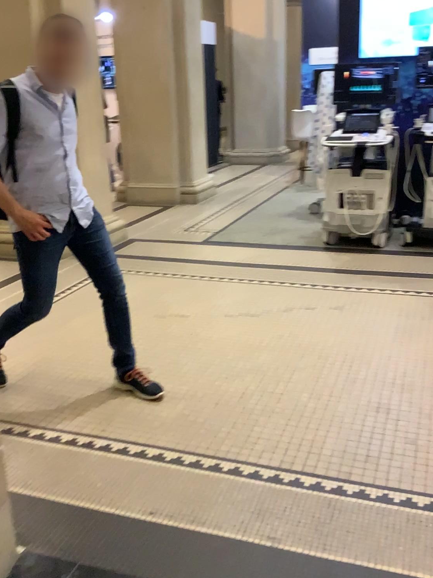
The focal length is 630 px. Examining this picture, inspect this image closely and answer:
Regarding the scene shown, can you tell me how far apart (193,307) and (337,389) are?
1.45m

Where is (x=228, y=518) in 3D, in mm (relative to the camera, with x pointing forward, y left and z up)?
(2140, -42, -775)

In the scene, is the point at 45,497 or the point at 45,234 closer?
the point at 45,497

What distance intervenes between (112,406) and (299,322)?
57.4 inches

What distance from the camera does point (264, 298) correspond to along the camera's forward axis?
171 inches

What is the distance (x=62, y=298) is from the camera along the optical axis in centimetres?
446

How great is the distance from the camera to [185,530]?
209 centimetres

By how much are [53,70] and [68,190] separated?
51cm

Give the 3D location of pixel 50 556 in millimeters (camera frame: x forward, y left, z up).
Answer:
(1996, 523, -842)

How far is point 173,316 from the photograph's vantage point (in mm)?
4045

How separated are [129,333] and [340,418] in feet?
4.93

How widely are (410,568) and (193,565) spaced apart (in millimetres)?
649

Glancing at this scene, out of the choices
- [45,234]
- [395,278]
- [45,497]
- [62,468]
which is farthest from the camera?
[395,278]

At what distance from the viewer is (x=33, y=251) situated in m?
2.71

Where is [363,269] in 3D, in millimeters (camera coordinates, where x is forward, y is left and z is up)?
(4795, -1126, 149)

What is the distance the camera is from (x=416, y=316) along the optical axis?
3.90m

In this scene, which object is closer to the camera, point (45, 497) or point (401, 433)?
point (45, 497)

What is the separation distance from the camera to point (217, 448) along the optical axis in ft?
8.37

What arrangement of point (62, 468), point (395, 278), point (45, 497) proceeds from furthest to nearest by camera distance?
point (395, 278) > point (62, 468) > point (45, 497)

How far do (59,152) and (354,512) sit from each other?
6.08 ft

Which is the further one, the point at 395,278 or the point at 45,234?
the point at 395,278

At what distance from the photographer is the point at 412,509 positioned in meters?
2.16

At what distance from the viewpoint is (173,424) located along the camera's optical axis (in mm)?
2731
